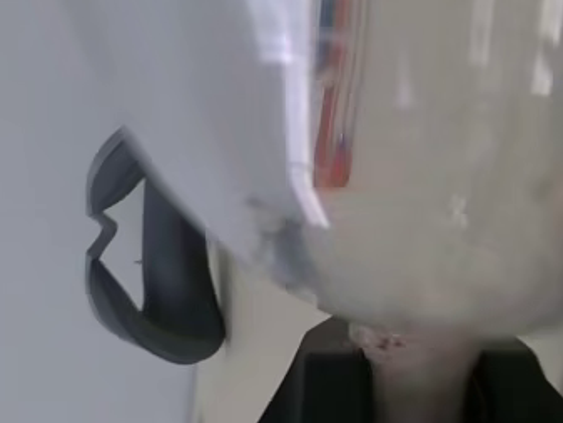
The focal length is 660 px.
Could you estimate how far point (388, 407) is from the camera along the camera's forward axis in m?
0.07

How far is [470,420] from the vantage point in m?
0.07

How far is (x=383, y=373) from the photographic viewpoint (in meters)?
0.07

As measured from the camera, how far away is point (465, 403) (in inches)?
2.86

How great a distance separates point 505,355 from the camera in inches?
2.80
